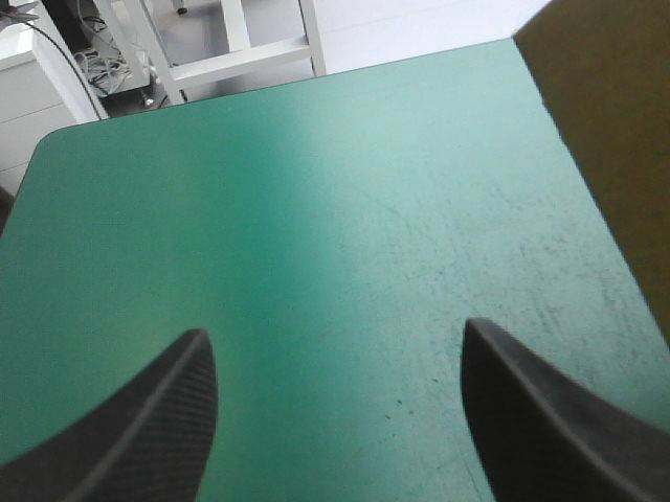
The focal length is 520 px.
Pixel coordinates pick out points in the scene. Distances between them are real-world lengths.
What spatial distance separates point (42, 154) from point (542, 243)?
556 mm

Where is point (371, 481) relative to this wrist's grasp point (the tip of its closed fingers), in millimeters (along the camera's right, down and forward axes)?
(24, 130, 208)

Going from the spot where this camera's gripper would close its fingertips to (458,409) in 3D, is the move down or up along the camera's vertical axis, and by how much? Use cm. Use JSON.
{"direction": "down", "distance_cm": 9.2}

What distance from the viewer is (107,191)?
55.4 cm

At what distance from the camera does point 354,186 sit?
503mm

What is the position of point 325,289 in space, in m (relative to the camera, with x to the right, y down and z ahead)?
(-0.005, 0.053, 0.430)

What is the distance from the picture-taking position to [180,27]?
2773 mm

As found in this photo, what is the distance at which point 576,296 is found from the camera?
391 millimetres

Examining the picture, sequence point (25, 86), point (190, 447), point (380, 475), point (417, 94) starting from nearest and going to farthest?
point (190, 447)
point (380, 475)
point (417, 94)
point (25, 86)

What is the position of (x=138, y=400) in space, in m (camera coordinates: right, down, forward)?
(-0.031, 0.029, 0.086)

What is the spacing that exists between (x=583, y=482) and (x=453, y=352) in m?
0.321

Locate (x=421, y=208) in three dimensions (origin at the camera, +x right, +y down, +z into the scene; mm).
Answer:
(82, -15, 471)

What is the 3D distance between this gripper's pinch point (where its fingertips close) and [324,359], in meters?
0.277

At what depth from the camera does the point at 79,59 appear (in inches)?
90.83

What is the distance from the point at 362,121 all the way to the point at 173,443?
0.501m

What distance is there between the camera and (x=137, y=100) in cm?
233.0

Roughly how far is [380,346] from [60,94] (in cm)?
137.4

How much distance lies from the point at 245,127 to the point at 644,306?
42.5 cm

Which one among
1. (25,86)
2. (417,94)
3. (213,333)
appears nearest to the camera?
(213,333)

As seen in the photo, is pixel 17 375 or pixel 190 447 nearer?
pixel 190 447

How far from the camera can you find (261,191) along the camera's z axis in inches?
20.38

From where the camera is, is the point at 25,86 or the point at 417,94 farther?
the point at 25,86

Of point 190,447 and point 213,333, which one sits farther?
point 213,333

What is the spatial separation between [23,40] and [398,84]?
119.1 centimetres

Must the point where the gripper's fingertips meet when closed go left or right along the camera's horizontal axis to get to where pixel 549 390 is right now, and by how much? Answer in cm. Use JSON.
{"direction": "right", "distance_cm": 3.4}

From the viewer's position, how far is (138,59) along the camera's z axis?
2.227m

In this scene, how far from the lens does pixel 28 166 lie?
23.86 inches
